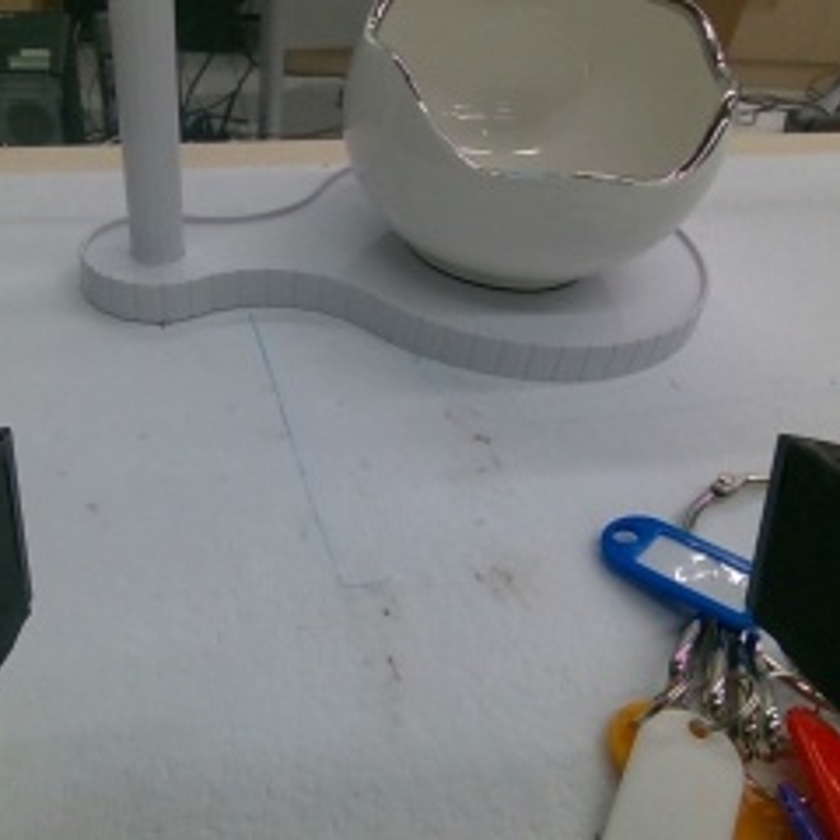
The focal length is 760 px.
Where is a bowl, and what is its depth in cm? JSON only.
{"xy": [540, 113], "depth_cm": 31.6}
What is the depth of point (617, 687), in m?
0.18
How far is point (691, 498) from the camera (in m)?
0.23
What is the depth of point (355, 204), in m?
0.33
